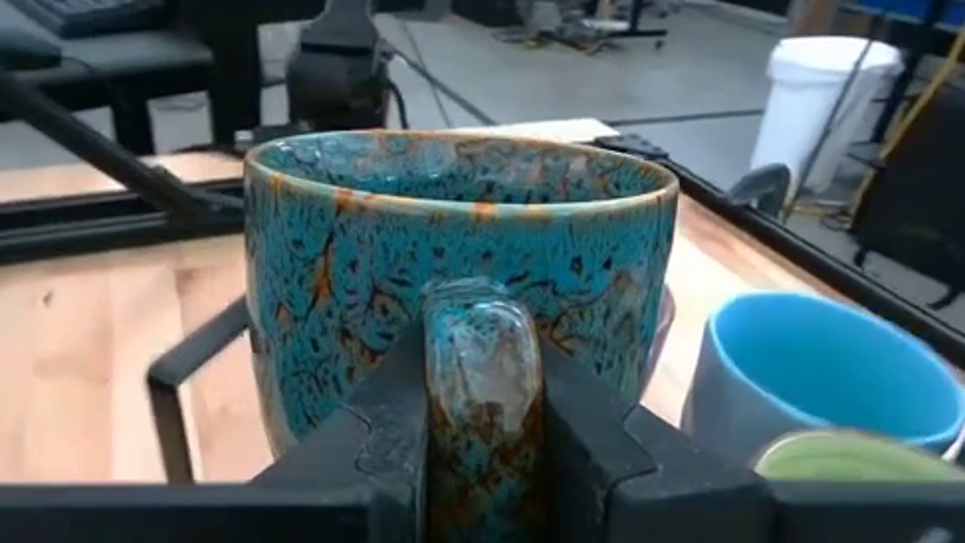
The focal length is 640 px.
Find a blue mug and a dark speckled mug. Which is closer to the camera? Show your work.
Blue mug: pixel (807, 365), depth ~ 28.7 cm
Dark speckled mug: pixel (494, 236), depth ~ 11.7 cm
Compare the depths: 11.7 < 28.7
Closer to the camera: dark speckled mug
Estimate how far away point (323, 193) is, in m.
0.124
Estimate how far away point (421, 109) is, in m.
3.308
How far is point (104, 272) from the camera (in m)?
0.505
